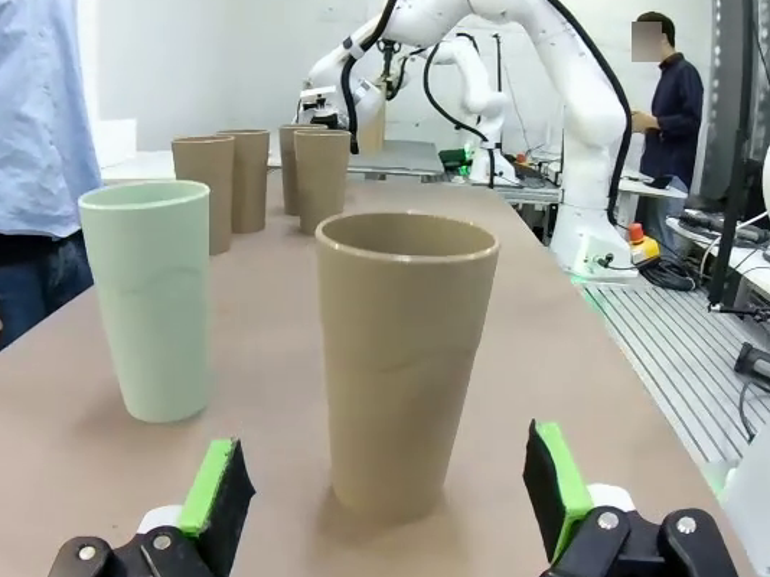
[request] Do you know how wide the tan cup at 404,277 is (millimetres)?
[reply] About 72 mm.
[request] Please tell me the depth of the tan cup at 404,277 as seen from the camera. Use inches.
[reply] About 8.4 in.
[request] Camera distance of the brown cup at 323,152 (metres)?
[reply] About 0.762 m.
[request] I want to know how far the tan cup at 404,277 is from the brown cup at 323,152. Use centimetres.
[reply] About 58.6 cm.
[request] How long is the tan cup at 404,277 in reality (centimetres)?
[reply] About 17.2 cm.
